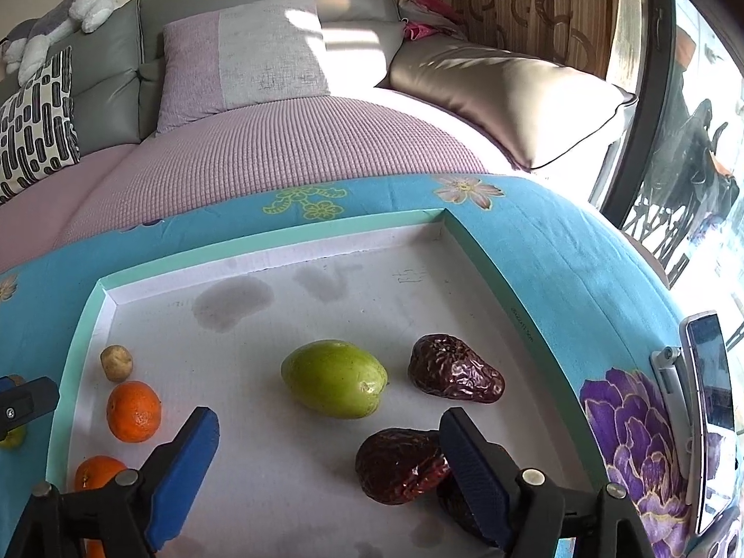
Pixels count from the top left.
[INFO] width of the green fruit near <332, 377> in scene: 5 cm
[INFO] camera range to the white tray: 13 cm
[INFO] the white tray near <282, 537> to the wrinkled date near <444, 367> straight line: 11 cm
